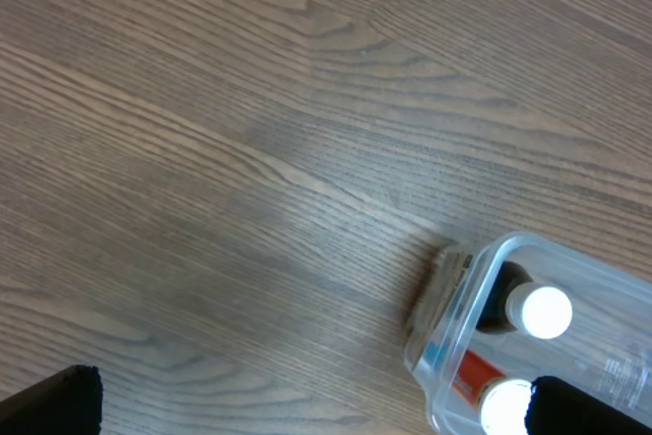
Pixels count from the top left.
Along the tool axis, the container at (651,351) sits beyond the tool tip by 227 millimetres.
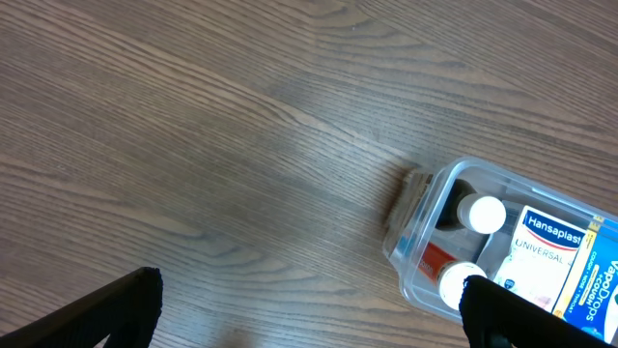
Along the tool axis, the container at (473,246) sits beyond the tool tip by 220 millimetres.
